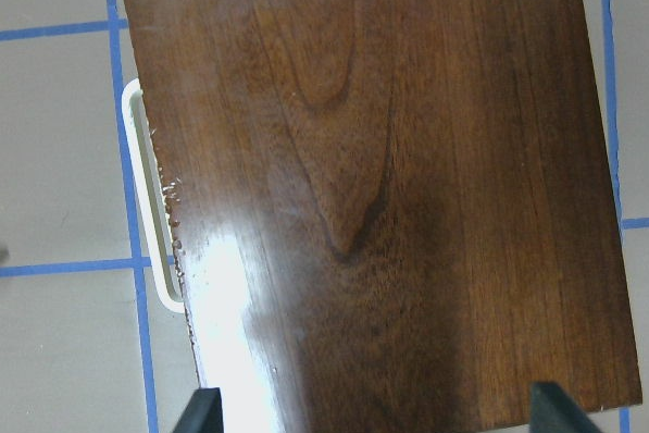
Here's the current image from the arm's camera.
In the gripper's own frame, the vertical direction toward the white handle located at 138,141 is up.
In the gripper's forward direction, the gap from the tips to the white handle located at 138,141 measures 22 cm.
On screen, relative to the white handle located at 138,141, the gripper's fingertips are lower.
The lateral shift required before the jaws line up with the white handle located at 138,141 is 16 cm left.
